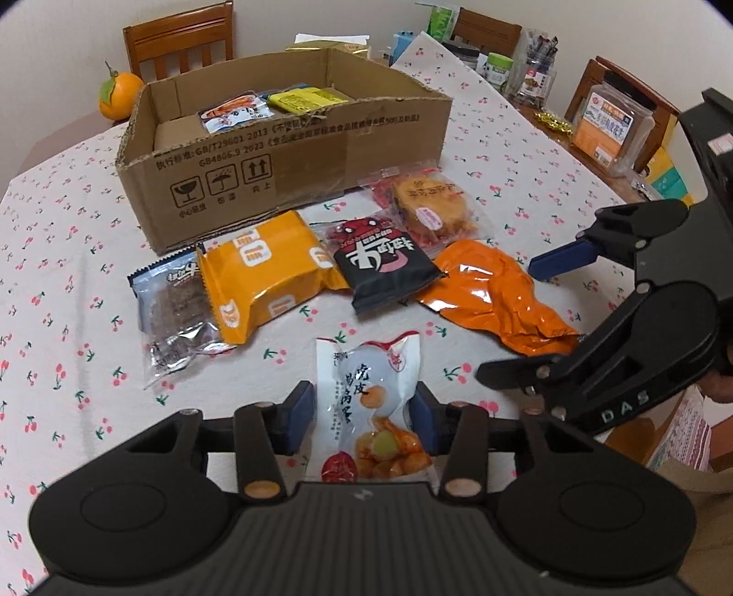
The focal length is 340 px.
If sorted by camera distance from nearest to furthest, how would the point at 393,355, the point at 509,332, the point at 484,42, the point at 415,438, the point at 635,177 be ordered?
the point at 415,438 → the point at 393,355 → the point at 509,332 → the point at 635,177 → the point at 484,42

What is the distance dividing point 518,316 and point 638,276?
0.249ft

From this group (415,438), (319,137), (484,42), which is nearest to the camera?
(415,438)

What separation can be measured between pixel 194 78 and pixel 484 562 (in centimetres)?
46.4

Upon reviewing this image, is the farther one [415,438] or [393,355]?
[393,355]

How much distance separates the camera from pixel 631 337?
0.345 feet

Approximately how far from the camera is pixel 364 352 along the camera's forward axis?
6.11 inches

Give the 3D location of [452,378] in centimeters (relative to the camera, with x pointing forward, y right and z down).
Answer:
(17.8, 4.9, 3.8)

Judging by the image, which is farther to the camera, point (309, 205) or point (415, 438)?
point (309, 205)

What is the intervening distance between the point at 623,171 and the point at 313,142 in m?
0.466

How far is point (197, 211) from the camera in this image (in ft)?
0.662

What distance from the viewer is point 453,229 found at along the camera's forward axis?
0.231m

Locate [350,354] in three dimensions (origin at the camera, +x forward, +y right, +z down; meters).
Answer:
(0.155, -0.006, 0.021)

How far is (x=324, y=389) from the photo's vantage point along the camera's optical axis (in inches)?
5.90

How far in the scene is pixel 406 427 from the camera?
0.462 ft

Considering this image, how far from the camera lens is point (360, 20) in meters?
1.019

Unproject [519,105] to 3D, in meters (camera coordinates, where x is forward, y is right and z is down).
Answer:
(0.493, 0.286, -0.368)

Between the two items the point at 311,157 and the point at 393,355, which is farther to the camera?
the point at 311,157

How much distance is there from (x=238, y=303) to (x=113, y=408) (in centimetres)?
9.7

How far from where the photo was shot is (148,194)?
171 mm

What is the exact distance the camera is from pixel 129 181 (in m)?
0.157

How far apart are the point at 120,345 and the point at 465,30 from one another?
1.675m

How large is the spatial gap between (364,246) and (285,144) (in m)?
0.086
